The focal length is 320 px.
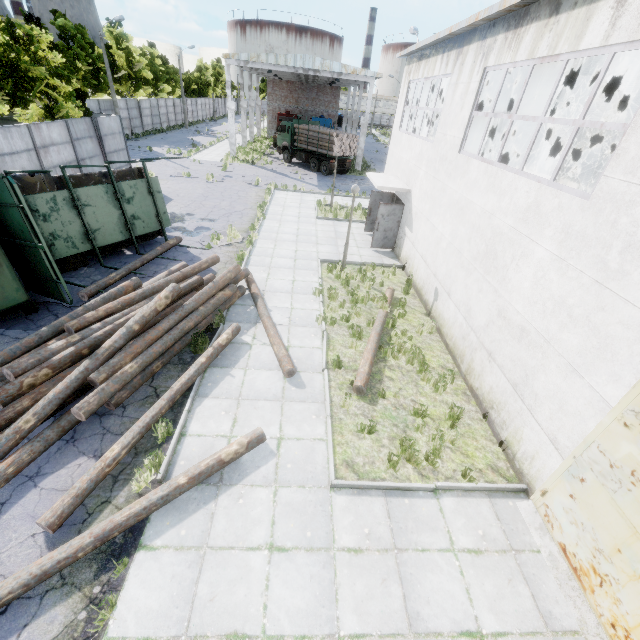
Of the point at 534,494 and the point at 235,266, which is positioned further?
the point at 235,266

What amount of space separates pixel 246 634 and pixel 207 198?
68.5ft

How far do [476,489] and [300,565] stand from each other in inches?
139

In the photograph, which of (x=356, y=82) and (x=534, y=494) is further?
(x=356, y=82)

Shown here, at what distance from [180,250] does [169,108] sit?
4731 centimetres

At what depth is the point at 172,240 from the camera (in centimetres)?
1345

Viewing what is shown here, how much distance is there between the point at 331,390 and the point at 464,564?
406 centimetres

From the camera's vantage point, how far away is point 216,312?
9641 millimetres

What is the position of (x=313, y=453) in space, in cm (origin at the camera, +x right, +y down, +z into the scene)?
(-13, 269, 644)

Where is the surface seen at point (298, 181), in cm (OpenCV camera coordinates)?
(-181, -1165, 2692)

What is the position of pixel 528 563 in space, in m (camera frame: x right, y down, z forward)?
(3.39, 3.96, 5.20)

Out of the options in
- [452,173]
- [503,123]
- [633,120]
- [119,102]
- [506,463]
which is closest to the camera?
[633,120]

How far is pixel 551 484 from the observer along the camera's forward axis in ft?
18.2

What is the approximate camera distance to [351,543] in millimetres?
5191

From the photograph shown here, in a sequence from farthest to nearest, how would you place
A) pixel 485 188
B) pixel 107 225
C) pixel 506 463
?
pixel 107 225
pixel 485 188
pixel 506 463

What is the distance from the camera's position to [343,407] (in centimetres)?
744

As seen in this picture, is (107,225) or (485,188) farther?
(107,225)

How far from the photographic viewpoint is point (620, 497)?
4.40 m

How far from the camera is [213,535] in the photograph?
5094mm

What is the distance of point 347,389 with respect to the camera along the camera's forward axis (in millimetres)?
7969

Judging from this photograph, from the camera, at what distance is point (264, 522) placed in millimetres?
5320

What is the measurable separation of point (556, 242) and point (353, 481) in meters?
5.74

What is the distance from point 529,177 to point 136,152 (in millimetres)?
34648
